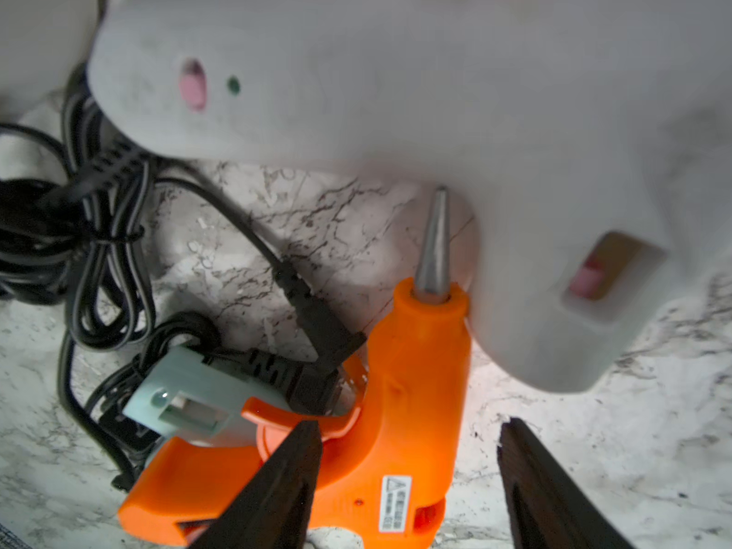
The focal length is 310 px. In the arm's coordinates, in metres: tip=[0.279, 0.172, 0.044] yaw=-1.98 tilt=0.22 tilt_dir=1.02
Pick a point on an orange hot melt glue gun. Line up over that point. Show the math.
Orange hot melt glue gun: at (391, 444)
Spot straight below the gripper: (412, 441)
Error right in the image ≈ -0.004 m
Error up in the image ≈ 0.005 m
Image right, in the arm's axes = (cos(yaw), sin(yaw)) = (cos(-1.98), sin(-1.98)) = (-0.398, -0.917)
Image up, in the arm's axes = (-sin(yaw), cos(yaw)) = (0.917, -0.398)
Move = error right · image right + error up · image up = -0.004 · (-0.398, -0.917) + 0.005 · (0.917, -0.398) = (0.006, 0.002) m
Goal = tip + move = (0.279, 0.172) + (0.006, 0.002) = (0.285, 0.174) m
Distance to move = √(0.006² + 0.002²) = 0.006 m
Already lined up (within 0.02 m)? 0.006 < 0.02, so yes
